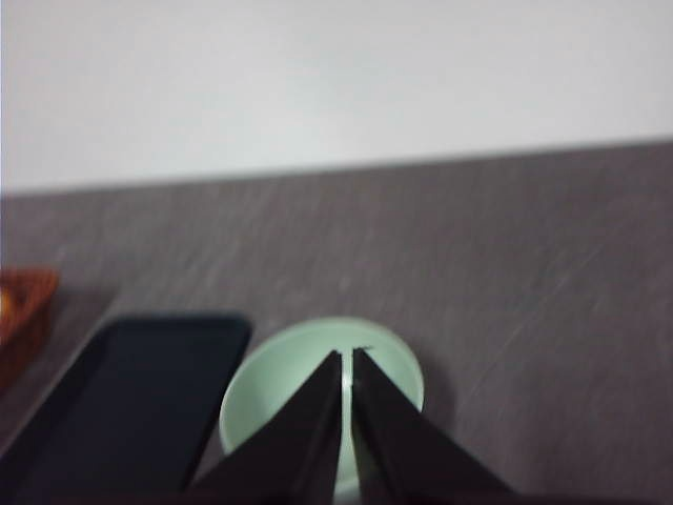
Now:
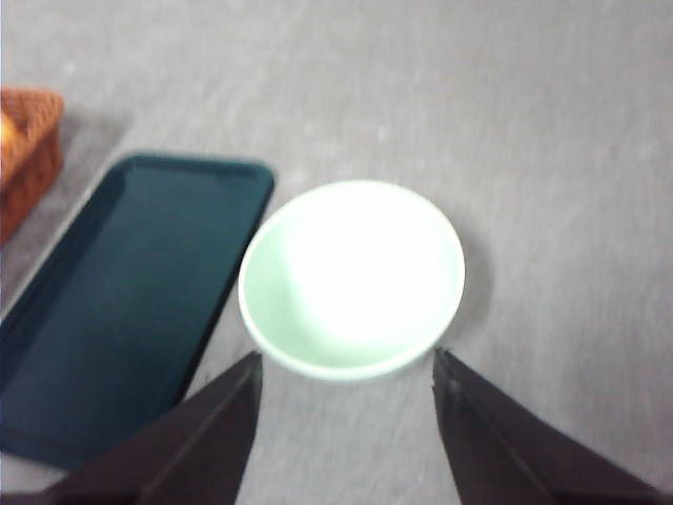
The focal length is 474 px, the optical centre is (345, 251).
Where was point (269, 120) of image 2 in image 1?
[245, 280]
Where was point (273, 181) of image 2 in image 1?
[250, 331]
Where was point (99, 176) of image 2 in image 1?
[85, 342]
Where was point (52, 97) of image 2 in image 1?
[49, 274]
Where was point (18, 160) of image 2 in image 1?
[13, 329]
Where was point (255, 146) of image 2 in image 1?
[232, 303]
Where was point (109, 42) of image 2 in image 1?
[100, 229]
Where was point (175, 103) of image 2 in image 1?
[159, 274]
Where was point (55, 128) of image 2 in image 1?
[48, 301]
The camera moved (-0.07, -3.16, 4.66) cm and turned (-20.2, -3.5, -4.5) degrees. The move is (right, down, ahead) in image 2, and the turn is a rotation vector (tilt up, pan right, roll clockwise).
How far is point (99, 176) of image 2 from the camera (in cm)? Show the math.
Match in image 1: (85, 342)
Lens distortion: small
With the camera's turn undone = (85, 342) rotated by (20.2, 3.5, 4.5) degrees = (121, 154)
Disparity in x = 121 - 99 = 22 px
Pixels from centre = 121 - 345 = -224 px
Depth = (focal length * move right - pixels from centre * move ahead) / disparity = (474 * (-0.07) - (-224) * 4.66) / 22 = (-33.18 - (-1043.84)) / 22 = 1010.66 / 22 = 45.9 cm
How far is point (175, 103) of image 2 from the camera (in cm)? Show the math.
Match in image 1: (159, 274)
Lens distortion: small
With the camera's turn undone = (159, 274) rotated by (20.2, 3.5, 4.5) degrees = (189, 89)
Disparity in x = 189 - 175 = 14 px
Pixels from centre = 189 - 345 = -156 px
Depth = (focal length * move right - pixels from centre * move ahead) / disparity = (474 * (-0.07) - (-156) * 4.66) / 14 = (-33.18 - (-726.96)) / 14 = 693.78 / 14 = 49.6 cm
